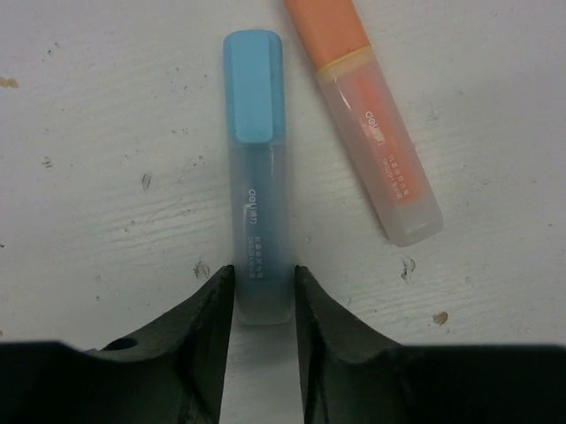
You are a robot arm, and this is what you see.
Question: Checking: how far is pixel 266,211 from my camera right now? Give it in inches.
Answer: 5.3 inches

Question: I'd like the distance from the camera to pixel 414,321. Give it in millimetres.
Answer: 152 millimetres

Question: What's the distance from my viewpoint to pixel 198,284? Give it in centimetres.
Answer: 15.1 centimetres

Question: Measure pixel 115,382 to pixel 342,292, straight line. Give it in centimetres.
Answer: 11.8 centimetres

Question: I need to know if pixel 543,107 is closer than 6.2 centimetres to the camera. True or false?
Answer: false

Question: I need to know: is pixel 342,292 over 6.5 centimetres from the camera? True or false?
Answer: true

